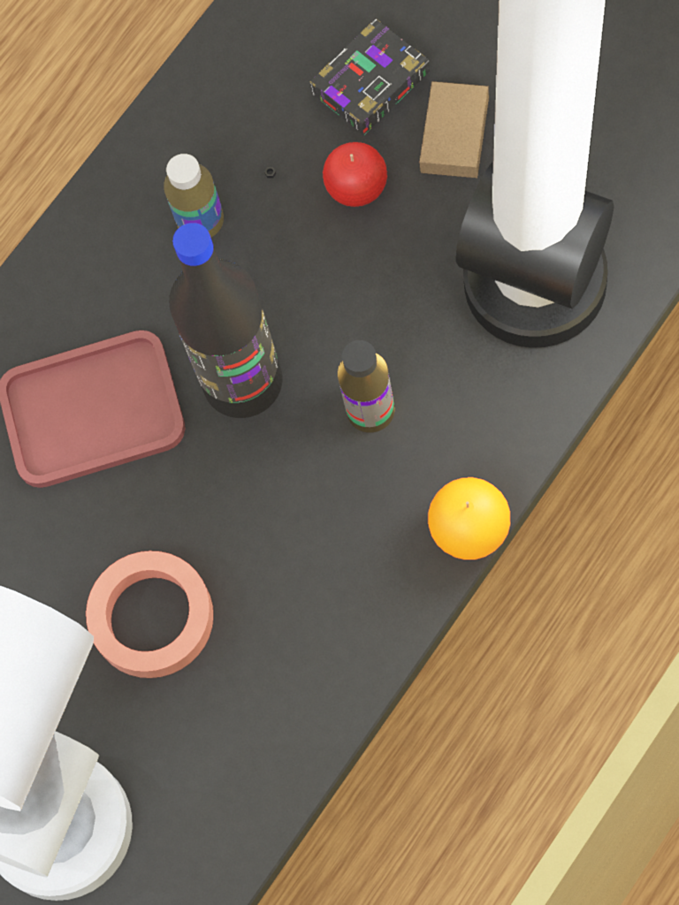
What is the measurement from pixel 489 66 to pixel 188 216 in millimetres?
341

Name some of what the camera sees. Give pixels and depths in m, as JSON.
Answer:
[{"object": "box", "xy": [370, 76], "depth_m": 2.010}, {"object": "bottle", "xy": [365, 387], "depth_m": 1.815}]

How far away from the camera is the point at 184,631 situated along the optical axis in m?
1.834

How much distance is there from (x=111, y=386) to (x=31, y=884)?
472 mm

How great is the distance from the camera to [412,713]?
257.0 centimetres

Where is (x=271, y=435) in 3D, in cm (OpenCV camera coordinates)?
(-6.3, -1.6, 191.7)

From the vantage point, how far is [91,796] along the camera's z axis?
1779mm

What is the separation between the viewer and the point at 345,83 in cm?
201.0

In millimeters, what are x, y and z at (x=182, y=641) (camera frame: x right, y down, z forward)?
(-139, 168, 1831)

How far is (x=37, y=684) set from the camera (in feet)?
3.717

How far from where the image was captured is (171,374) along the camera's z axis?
1.947 meters

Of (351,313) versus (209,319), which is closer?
(209,319)

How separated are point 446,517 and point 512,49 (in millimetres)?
441

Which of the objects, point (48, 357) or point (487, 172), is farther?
point (48, 357)

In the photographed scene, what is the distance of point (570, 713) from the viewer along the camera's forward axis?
255.2 cm

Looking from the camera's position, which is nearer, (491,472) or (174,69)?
(491,472)

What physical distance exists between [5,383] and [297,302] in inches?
11.27

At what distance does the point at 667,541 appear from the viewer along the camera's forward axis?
2.617m
